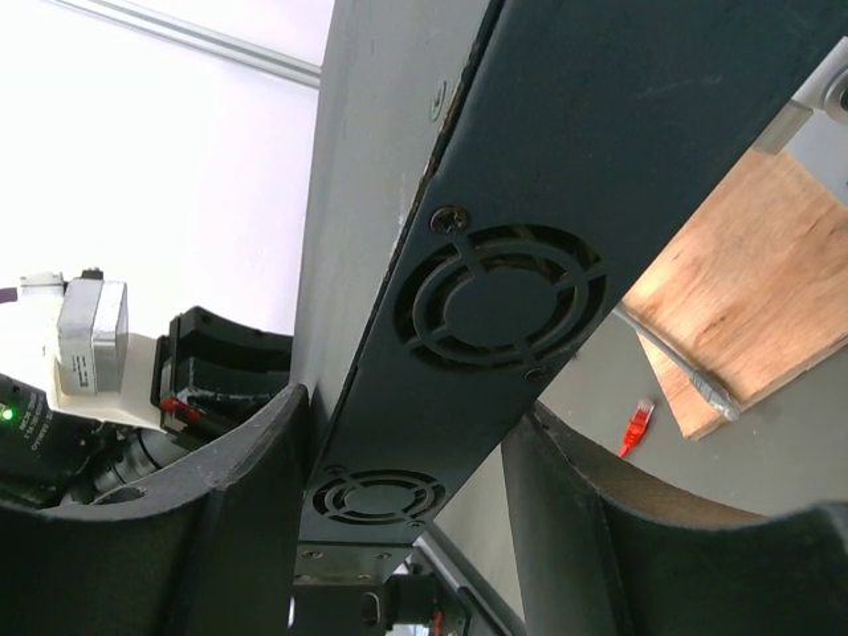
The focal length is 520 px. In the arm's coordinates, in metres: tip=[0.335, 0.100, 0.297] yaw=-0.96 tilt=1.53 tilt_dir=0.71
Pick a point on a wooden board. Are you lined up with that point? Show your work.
Wooden board: pixel (746, 292)
Spot straight below the gripper: (410, 392)
Gap right in the image ≈ -0.043 m (measured in the arm's xy plane; from this camera angle, the point appears right of the landing spot)
Gap up in the image ≈ 0.150 m
Image right, in the arm's axes = (cos(yaw), sin(yaw)) = (cos(-0.96), sin(-0.96)) = (0.574, -0.819)
Image up, in the arm's axes = (-sin(yaw), cos(yaw)) = (0.819, 0.574)
Move = gap right × image right + gap up × image up = -0.043 × (0.574, -0.819) + 0.150 × (0.819, 0.574) = (0.098, 0.121) m
Goal = tip + move = (0.335, 0.100) + (0.098, 0.121) = (0.433, 0.221) m
Distance to move = √(0.098² + 0.121²) = 0.156 m
Lined up (within 0.02 m)? 0.156 ≥ 0.02, so no
